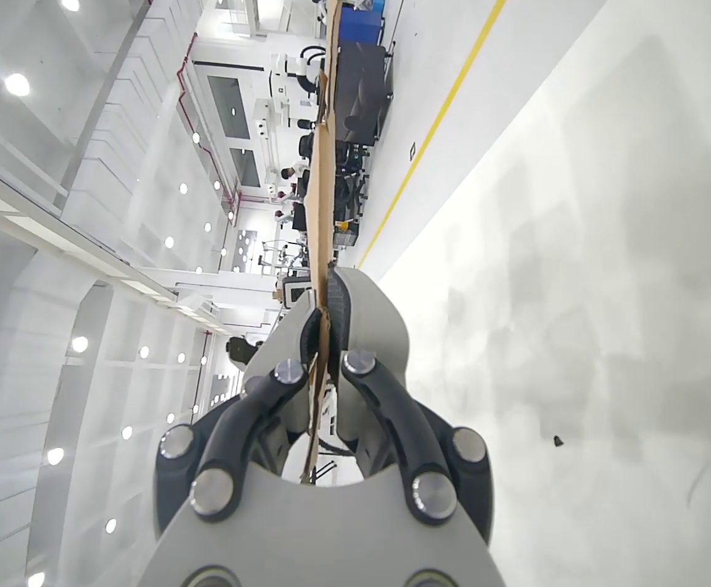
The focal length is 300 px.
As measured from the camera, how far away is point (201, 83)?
585.0 centimetres

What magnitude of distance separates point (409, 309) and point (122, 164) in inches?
215.71

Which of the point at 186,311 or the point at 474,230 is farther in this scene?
the point at 186,311

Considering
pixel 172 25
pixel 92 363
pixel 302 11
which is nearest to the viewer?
pixel 92 363

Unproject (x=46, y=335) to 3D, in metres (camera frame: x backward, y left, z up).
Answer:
(-3.434, 4.032, -0.550)

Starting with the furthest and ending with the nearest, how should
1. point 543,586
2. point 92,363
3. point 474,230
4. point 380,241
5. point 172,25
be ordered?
1. point 172,25
2. point 92,363
3. point 380,241
4. point 474,230
5. point 543,586

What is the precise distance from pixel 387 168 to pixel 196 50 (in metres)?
5.668

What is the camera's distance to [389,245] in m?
2.671

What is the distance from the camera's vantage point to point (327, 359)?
115mm

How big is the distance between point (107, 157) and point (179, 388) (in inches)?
172.49

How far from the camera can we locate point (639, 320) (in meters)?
0.164

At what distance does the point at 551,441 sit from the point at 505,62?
171.1cm

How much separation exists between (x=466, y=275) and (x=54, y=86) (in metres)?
5.854

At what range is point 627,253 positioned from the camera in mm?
172

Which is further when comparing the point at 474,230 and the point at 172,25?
the point at 172,25

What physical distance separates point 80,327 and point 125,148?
280.6 cm

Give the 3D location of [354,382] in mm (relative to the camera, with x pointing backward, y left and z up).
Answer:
(-86, 0, -26)

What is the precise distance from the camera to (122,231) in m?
4.259

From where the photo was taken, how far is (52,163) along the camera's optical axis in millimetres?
3477

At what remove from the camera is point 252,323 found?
6.240 meters

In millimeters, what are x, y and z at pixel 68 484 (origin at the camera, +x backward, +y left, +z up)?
(-3286, 3634, -2437)

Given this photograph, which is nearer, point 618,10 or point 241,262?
point 618,10

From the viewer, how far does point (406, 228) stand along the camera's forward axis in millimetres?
2285
